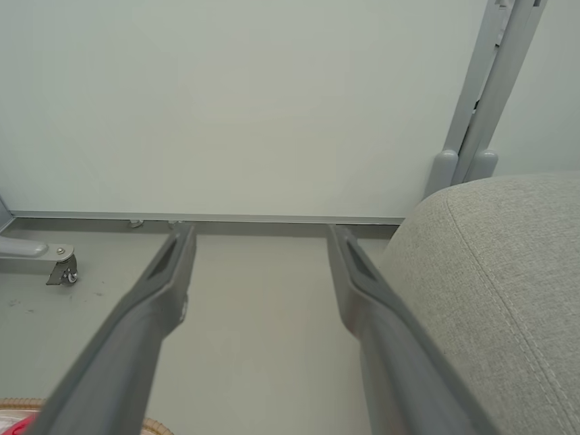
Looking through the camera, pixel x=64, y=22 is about 464mm away.
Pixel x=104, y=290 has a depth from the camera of 642mm.
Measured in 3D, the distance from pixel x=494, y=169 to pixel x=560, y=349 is 483mm.
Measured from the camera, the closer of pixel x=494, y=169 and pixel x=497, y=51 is pixel x=497, y=51.
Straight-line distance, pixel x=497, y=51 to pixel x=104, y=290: 804mm.
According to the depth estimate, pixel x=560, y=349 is 221mm from the camera.
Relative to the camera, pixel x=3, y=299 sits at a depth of 611mm.
